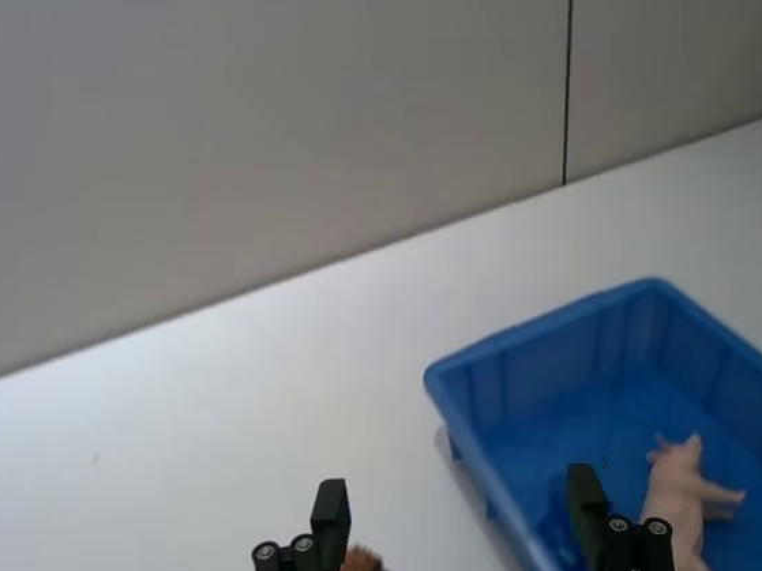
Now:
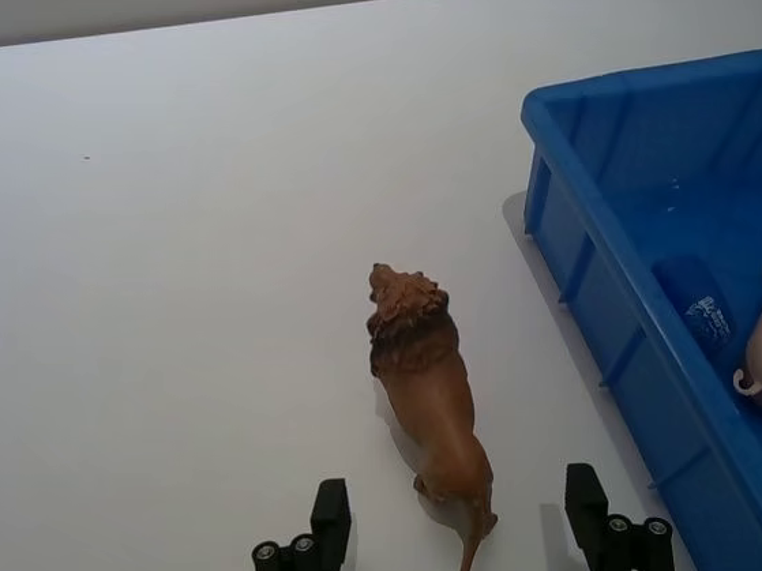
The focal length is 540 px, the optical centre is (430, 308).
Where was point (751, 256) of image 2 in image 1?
[637, 446]
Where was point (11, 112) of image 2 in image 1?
[35, 429]
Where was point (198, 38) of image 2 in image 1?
[181, 332]
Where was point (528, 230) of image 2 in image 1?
[456, 457]
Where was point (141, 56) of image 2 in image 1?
[137, 357]
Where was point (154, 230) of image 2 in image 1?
[155, 516]
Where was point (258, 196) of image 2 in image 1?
[237, 468]
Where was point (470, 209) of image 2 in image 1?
[410, 446]
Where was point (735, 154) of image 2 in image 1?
[608, 361]
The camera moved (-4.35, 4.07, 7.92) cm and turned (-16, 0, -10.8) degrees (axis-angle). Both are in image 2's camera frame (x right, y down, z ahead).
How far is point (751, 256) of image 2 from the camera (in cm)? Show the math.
Same point in image 1: (637, 446)
Lens distortion: small
Corrected for the turn = (637, 446) rotated by (16, 0, 10.8) degrees = (614, 328)
Disparity in x = 614 − 751 = -137 px
Pixels from centre = 614 − 430 = 184 px
Depth = (focal length × move right − pixels from centre × move ahead) / disparity = (540 × (-4.35) − 184 × 7.92) / (-137) = (-2349 − 1457.28) / (-137) = -3806.28 / (-137) = 27.8 cm
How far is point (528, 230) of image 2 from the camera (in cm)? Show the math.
Same point in image 1: (456, 457)
Lens distortion: small
Corrected for the turn = (456, 457) rotated by (16, 0, 10.8) degrees = (442, 306)
Disparity in x = 442 − 528 = -86 px
Pixels from centre = 442 − 430 = 12 px
Depth = (focal length × move right − pixels from centre × move ahead) / disparity = (540 × (-4.35) − 12 × 7.92) / (-86) = (-2349 − 95.04) / (-86) = -2444.04 / (-86) = 28.4 cm
